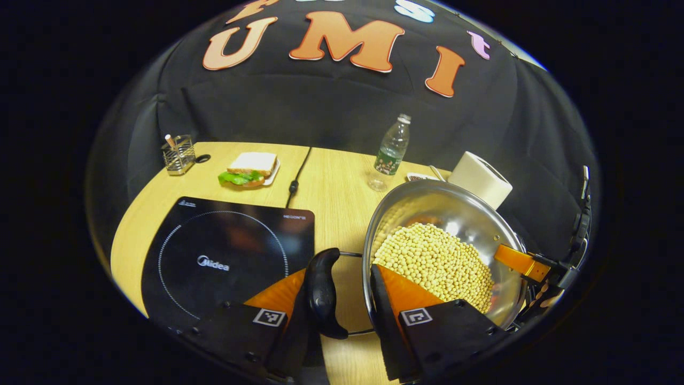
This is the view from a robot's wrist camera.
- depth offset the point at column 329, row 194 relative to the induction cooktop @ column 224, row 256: 22 cm
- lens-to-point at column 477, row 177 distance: 41 cm
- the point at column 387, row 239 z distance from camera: 20 cm
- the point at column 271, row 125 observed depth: 57 cm
